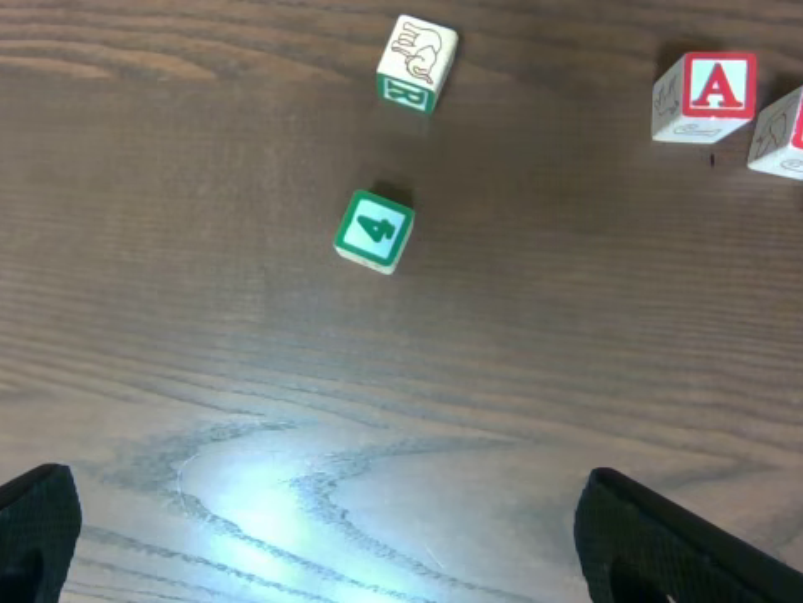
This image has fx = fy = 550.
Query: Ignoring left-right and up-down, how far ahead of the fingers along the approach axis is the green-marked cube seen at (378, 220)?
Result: Roughly 6.8 inches ahead of the tips.
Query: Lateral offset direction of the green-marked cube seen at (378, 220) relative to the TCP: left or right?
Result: That's right.
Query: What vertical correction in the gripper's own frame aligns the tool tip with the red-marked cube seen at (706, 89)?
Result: Shift 2.0 inches up.
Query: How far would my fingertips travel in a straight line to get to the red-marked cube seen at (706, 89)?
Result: About 10.0 inches.
